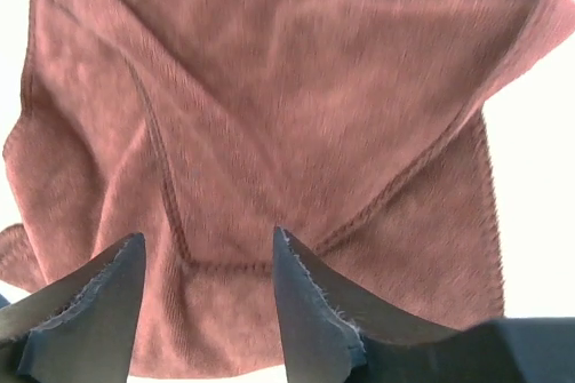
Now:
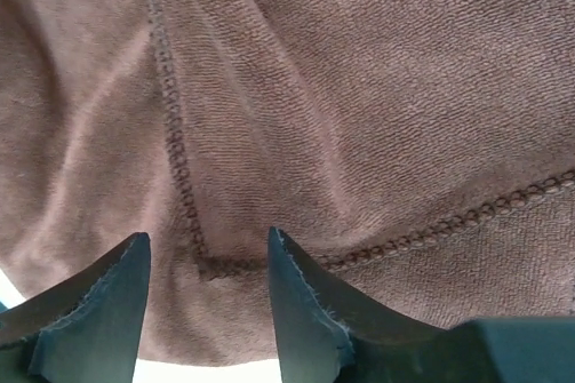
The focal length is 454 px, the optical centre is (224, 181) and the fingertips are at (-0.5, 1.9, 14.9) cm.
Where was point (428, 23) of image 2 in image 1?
[318, 71]
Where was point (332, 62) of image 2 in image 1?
[266, 113]
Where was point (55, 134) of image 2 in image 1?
[95, 203]
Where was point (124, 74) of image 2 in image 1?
[133, 150]
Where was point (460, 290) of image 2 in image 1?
[398, 265]
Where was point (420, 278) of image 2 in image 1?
[364, 260]
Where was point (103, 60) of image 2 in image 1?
[123, 145]
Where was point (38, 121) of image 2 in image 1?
[82, 194]
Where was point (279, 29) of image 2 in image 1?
[227, 99]
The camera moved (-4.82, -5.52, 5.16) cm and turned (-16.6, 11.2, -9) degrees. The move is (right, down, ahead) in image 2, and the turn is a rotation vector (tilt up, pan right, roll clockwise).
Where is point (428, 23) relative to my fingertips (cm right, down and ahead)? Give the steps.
Match in image 1: (318, 71)
Lens distortion: small
With the camera's turn undone = (318, 71) rotated by (16.6, -11.2, 9) degrees = (262, -67)
Parallax in x = 262 − 428 = -166 px
Pixels from centre = 262 − 224 = 38 px
Depth = (focal length × move right − pixels from centre × move ahead) / parallax = (454 × (-4.82) − 38 × 5.16) / (-166) = (-2188.28 − 196.08) / (-166) = -2384.36 / (-166) = 14.4 cm
Right of the camera ≈ 6.6 cm
Down from the camera ≈ -5.1 cm
From the fingertips = (right, down, depth) − fingertips = (6.6, -5.1, 14.4) − (-0.5, 1.9, 14.9) = (7.1, -7.0, -0.5) cm
Between the fingers? no
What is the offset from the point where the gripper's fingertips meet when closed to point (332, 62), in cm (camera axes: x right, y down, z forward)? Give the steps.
Match in image 1: (266, 113)
Lens distortion: small
With the camera's turn undone = (266, 113) rotated by (16.6, -11.2, 9) degrees = (199, -30)
Parallax in x = 199 − 332 = -133 px
Pixels from centre = 199 − 224 = -25 px
Depth = (focal length × move right − pixels from centre × move ahead) / parallax = (454 × (-4.82) − (-25) × 5.16) / (-133) = (-2188.28 − (-129)) / (-133) = -2059.28 / (-133) = 15.5 cm
Right of the camera = (x − centre x) × depth / focal length = (332 − 224) × 15.5 / 454 = 3.7 cm
Down from the camera = (y − centre y) × depth / focal length = (62 − 181) × 15.5 / 454 = -4.1 cm
From the fingertips = (right, down, depth) − fingertips = (3.7, -4.1, 15.5) − (-0.5, 1.9, 14.9) = (4.2, -6.0, 0.6) cm
Between the fingers? no
